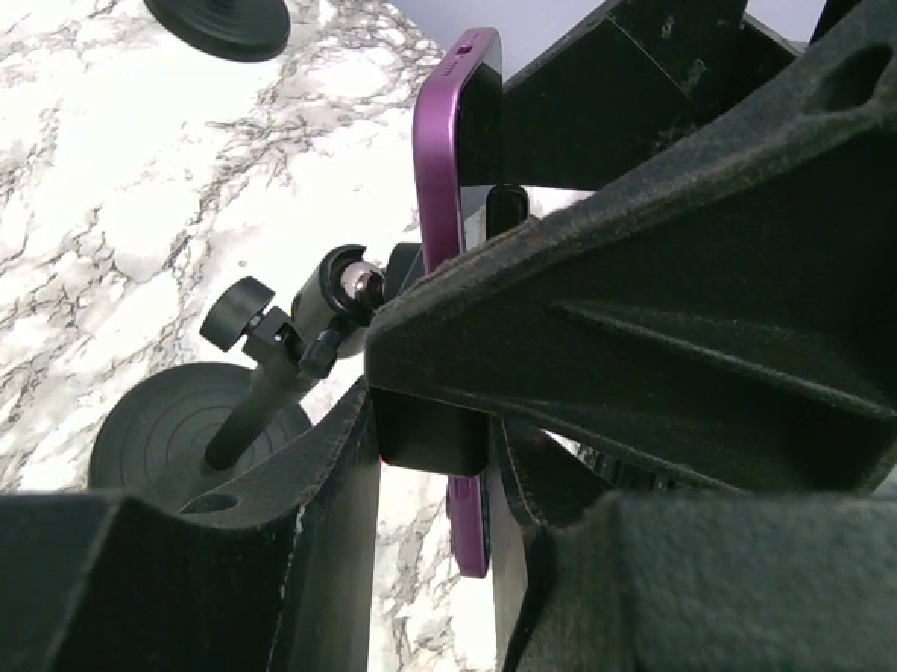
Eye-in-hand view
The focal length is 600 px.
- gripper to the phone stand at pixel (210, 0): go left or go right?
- Left, I think.
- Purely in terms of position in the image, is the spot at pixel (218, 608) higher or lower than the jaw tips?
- The spot at pixel (218, 608) is lower in the image.
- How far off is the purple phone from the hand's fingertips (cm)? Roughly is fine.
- 7 centimetres from the fingertips.
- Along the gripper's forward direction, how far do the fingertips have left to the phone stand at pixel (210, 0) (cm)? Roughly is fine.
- Close to 40 centimetres.
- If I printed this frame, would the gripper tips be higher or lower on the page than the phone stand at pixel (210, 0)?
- In the frame, the gripper tips appear lower than the phone stand at pixel (210, 0).
